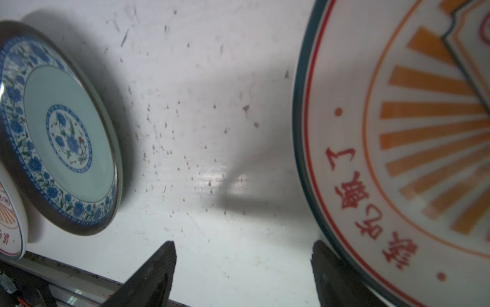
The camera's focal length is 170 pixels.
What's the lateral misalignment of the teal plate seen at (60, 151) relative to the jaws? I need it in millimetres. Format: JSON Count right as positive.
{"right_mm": -160}
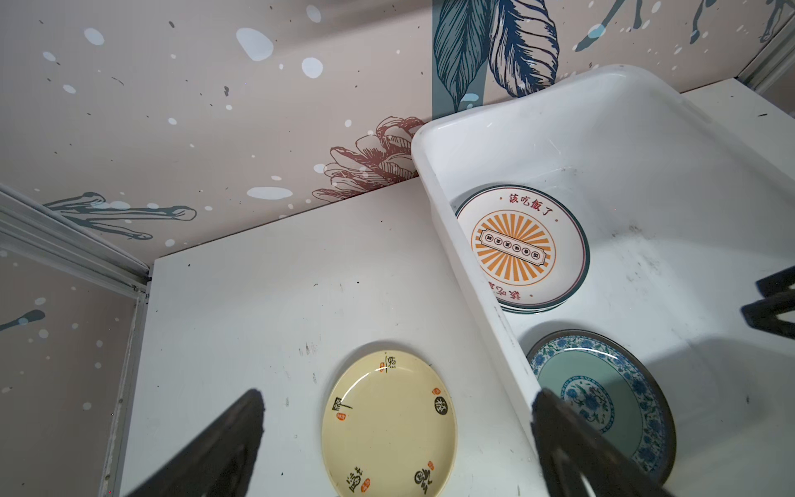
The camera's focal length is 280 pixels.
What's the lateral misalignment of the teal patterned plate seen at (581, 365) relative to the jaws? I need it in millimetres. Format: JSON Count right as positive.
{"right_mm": 223}
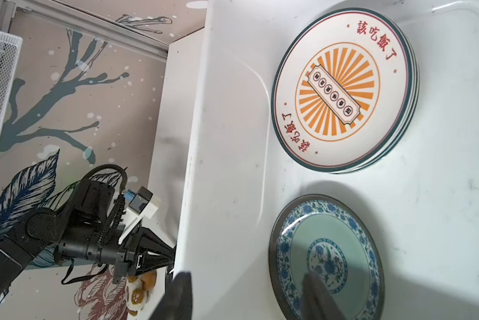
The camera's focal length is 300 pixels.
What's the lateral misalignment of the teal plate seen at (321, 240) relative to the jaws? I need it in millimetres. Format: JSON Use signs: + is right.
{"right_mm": 93}
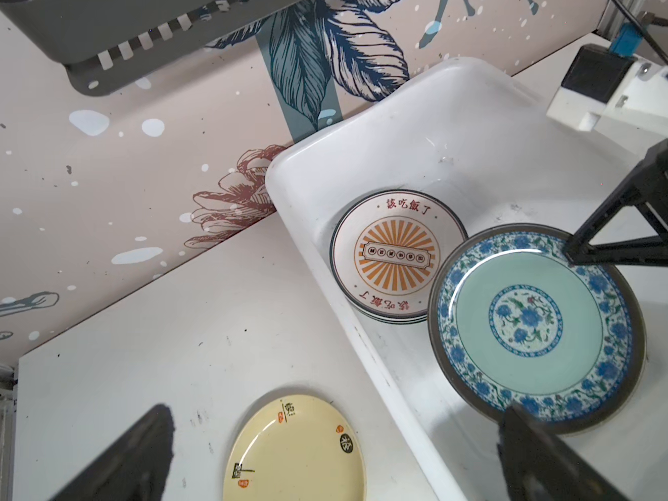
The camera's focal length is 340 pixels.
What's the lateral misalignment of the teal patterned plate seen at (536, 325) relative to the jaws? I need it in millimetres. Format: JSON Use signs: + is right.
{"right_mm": 169}
